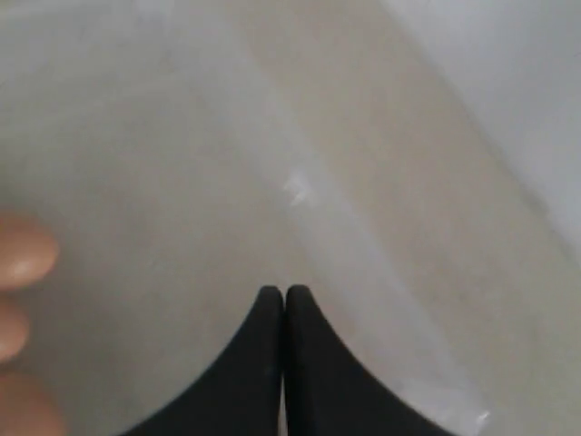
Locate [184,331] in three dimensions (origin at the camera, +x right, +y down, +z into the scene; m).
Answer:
(-0.063, 0.079, 0.287)

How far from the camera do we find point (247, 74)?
15.35 inches

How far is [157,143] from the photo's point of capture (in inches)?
12.83

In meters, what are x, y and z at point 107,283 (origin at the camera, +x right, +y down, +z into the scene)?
(-0.107, 0.047, 0.275)

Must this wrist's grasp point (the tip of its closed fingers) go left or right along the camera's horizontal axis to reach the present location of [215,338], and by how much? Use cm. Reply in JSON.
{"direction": "left", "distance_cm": 4.4}

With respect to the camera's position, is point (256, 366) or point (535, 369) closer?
point (256, 366)

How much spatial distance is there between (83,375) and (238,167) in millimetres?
172

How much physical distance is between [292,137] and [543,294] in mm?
294

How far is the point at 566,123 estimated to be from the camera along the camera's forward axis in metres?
0.37

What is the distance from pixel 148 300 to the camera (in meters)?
0.28

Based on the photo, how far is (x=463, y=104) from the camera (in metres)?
0.42

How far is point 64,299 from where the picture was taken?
26.3cm

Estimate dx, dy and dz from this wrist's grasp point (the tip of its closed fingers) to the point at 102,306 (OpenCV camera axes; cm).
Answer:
(-10.7, 2.7, 15.0)

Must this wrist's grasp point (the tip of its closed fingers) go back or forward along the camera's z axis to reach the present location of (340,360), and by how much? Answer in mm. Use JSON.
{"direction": "back", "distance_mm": 36}

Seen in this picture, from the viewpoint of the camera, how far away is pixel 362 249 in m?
0.38

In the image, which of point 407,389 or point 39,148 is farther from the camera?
point 407,389

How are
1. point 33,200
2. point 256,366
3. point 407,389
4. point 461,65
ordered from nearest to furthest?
point 256,366 < point 33,200 < point 407,389 < point 461,65

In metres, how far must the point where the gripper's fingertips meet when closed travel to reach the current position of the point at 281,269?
0.21

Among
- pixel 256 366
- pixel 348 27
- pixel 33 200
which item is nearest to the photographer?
pixel 256 366

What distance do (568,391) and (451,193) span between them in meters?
0.21

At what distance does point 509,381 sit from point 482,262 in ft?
0.34

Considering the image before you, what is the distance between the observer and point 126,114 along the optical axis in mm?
323

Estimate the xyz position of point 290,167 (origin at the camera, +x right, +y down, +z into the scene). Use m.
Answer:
(0.004, -0.031, 0.372)

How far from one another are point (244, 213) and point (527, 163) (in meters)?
0.26

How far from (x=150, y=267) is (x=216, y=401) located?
9.17 inches

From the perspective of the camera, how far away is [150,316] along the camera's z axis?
28.0 cm
